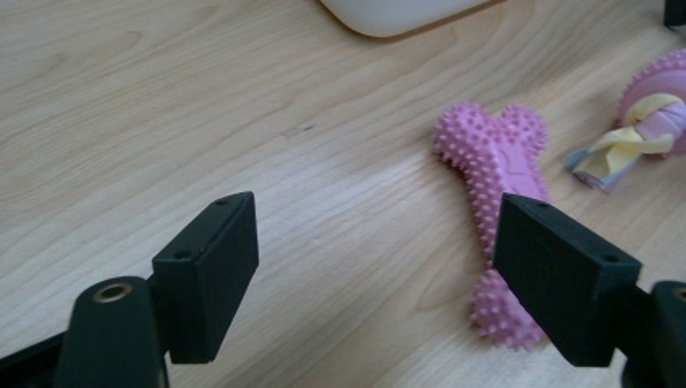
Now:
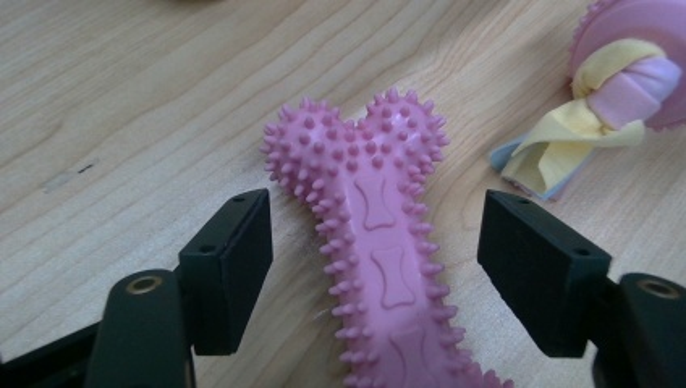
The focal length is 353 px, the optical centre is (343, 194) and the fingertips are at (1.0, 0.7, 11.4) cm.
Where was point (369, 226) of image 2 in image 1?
[510, 172]
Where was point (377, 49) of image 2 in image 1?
[488, 87]
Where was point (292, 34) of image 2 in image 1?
[433, 70]
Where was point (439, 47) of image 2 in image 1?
[528, 91]
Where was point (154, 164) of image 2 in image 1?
[350, 132]
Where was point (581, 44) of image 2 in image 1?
[628, 97]
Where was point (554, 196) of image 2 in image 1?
[608, 188]
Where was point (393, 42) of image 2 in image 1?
[499, 85]
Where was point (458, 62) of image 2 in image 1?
[541, 102]
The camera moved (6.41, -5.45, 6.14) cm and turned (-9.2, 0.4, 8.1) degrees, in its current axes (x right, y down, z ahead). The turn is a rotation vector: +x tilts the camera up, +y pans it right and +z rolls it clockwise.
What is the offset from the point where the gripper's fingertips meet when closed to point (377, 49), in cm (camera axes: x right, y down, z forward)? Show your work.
In image 1: (488, 87)
Lens distortion: small
Without the rotation = (488, 87) rotated by (9.2, -0.4, -8.1) degrees = (473, 1)
Disparity in x = 473 − 377 = 96 px
Pixels from centre = 473 − 343 = 130 px
Depth = (focal length × move right − pixels from centre × move ahead) / disparity = (353 × 6.41 − 130 × 6.14) / 96 = (2262.73 − 798.2) / 96 = 1464.53 / 96 = 15.3 cm
Right of the camera = (x − centre x) × depth / focal length = (377 − 343) × 15.3 / 353 = 1.5 cm
Down from the camera = (y − centre y) × depth / focal length = (49 − 194) × 15.3 / 353 = -6.3 cm
Offset = (right, down, depth) − fingertips = (1.5, -6.3, 15.3) − (1.0, 0.7, 11.4) = (0.5, -7.0, 3.9) cm
Would the fingertips close on that exact spot? no
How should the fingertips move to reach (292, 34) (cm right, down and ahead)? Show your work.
In image 1: (433, 70)
Lens distortion: small
Without the rotation = (433, 70) rotated by (9.2, -0.4, -8.1) degrees = (413, -10)
Disparity in x = 413 − 292 = 121 px
Pixels from centre = 413 − 343 = 70 px
Depth = (focal length × move right − pixels from centre × move ahead) / disparity = (353 × 6.41 − 70 × 6.14) / 121 = (2262.73 − 429.8) / 121 = 1832.93 / 121 = 15.1 cm
Right of the camera = (x − centre x) × depth / focal length = (292 − 343) × 15.1 / 353 = -2.2 cm
Down from the camera = (y − centre y) × depth / focal length = (34 − 194) × 15.1 / 353 = -6.8 cm
Offset = (right, down, depth) − fingertips = (-2.2, -6.8, 15.1) − (1.0, 0.7, 11.4) = (-3.2, -7.5, 3.7) cm
Would the fingertips close on that exact spot? no
